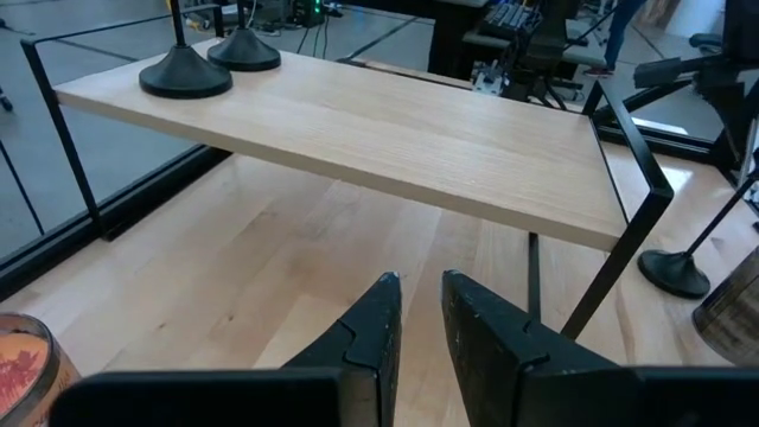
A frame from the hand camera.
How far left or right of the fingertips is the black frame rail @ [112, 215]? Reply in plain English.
27.5 cm to the left or so.

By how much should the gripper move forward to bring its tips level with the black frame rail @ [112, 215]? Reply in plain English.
About 25.2 cm, forward only.

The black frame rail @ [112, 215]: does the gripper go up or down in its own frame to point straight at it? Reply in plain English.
Go down.

